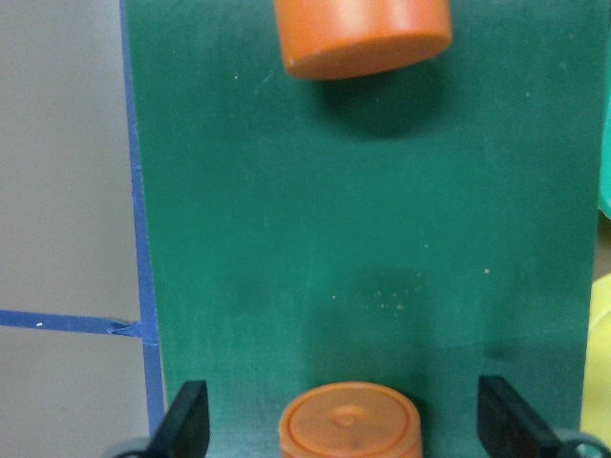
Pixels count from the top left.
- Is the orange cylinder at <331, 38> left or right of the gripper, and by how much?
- 0.6 cm left.
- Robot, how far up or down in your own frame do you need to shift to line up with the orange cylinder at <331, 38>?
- 10.9 cm up.
